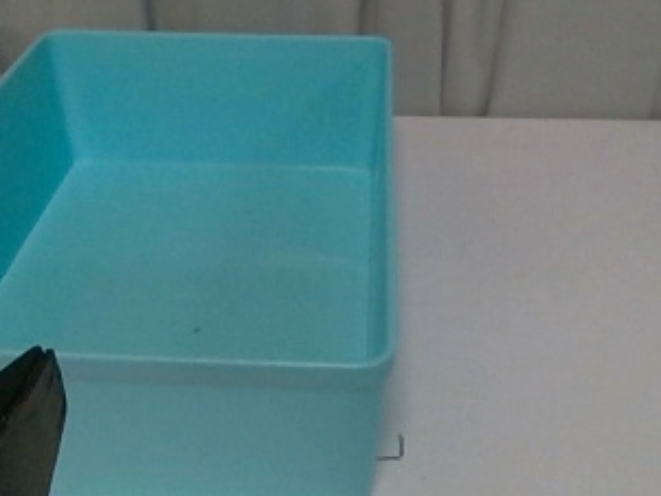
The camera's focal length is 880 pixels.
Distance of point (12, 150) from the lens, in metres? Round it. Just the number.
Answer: 0.56
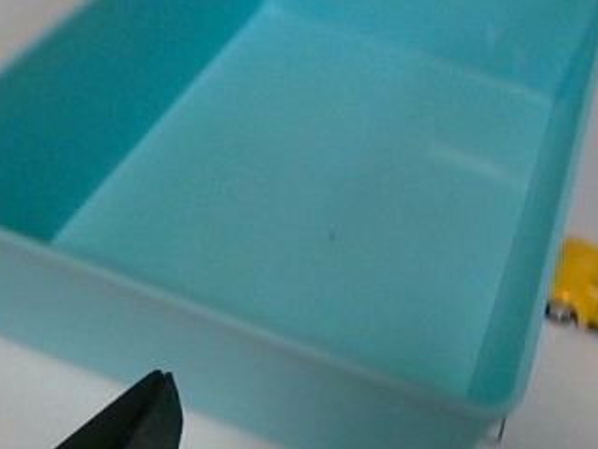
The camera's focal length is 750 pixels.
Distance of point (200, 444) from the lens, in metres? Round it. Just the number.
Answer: 0.33
